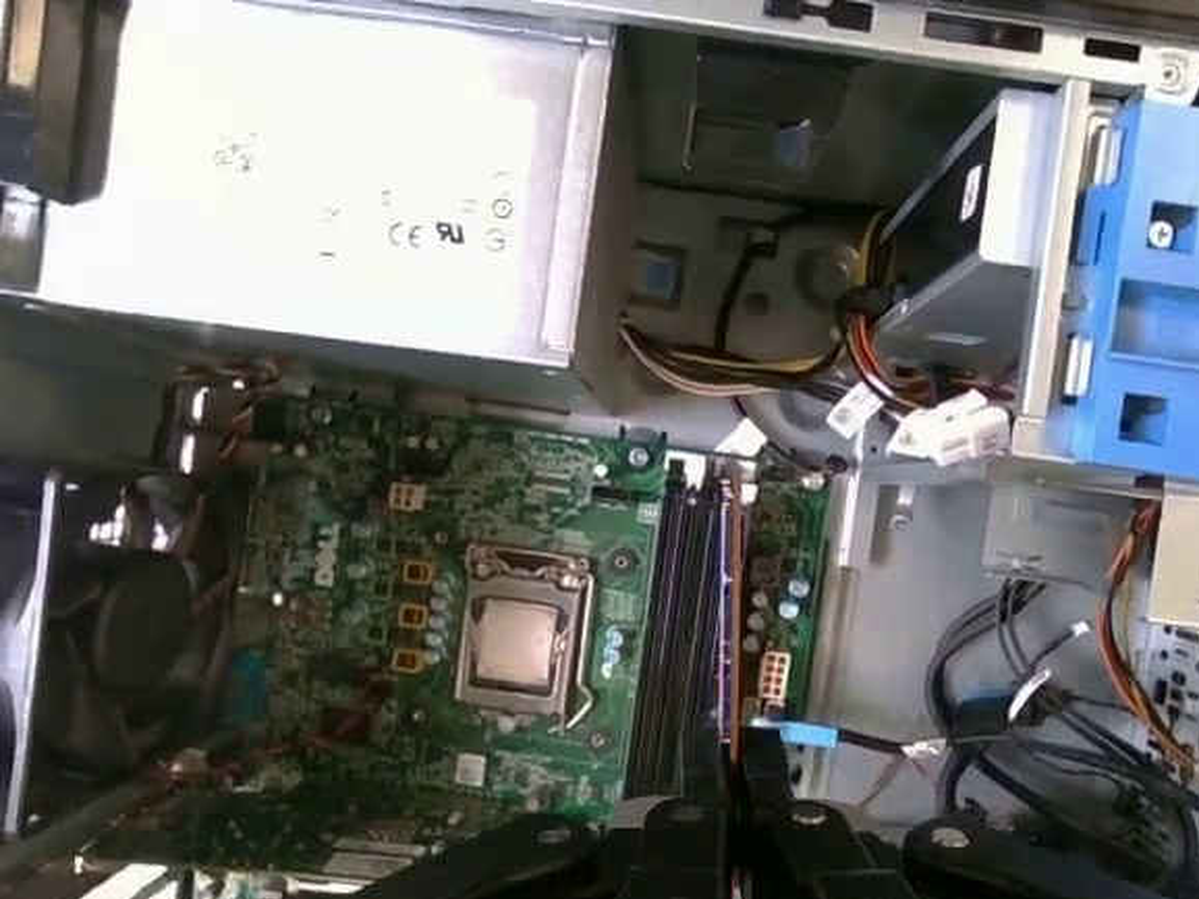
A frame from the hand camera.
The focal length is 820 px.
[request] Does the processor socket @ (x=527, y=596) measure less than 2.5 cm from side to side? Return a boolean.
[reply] False
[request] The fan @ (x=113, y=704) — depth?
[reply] 0.231 m
